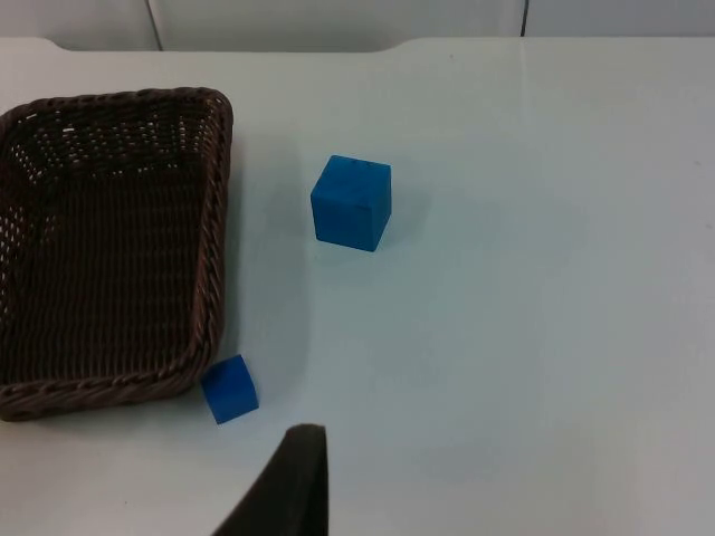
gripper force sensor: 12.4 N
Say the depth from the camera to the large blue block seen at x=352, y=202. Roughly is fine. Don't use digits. Four hundred ninety-five millimetres
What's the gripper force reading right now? 12.4 N
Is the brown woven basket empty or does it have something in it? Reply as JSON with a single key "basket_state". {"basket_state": "empty"}
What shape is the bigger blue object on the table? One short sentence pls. It's shaped like a cube.
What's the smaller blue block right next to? the brown woven basket
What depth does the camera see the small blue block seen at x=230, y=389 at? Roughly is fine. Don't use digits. Four hundred twenty-four millimetres
